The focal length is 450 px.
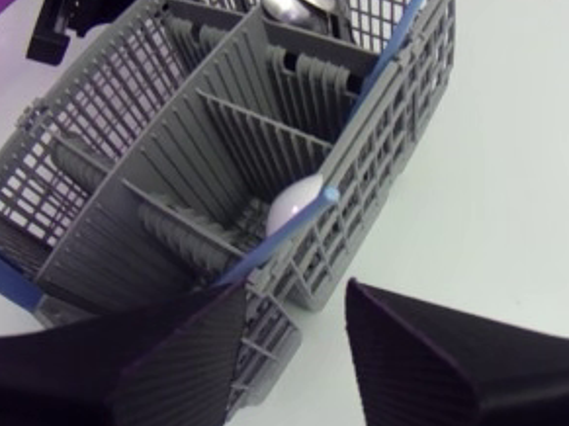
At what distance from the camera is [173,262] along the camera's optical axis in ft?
0.71

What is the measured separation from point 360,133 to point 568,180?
6.95 inches

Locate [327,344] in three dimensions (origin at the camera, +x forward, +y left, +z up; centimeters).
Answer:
(23.7, -2.3, -7.3)

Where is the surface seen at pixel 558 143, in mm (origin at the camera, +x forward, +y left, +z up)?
(256, -184, 44)

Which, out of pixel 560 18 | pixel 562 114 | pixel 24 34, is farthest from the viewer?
pixel 24 34

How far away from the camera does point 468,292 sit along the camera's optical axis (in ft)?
0.76

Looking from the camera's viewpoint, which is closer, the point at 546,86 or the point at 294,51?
the point at 294,51

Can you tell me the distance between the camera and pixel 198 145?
0.21 metres

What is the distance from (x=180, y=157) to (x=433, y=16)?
0.13m

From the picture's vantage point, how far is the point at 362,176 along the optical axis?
18.1 cm

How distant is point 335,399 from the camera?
0.733 ft

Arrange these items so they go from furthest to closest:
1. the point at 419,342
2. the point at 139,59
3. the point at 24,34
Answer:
the point at 24,34 → the point at 139,59 → the point at 419,342

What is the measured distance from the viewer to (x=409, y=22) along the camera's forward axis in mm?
170

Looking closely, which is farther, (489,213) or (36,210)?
(489,213)

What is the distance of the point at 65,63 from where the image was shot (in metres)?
0.40

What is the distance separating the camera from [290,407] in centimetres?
22.6

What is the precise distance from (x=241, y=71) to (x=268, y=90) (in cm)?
2.4

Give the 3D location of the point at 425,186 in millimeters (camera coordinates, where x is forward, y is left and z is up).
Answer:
(265, -87, 16)

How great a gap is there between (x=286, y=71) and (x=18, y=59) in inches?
15.32

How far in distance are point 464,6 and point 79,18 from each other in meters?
0.30

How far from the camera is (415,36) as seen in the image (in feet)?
0.57

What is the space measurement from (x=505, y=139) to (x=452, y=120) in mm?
39

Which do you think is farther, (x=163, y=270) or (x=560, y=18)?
(x=560, y=18)
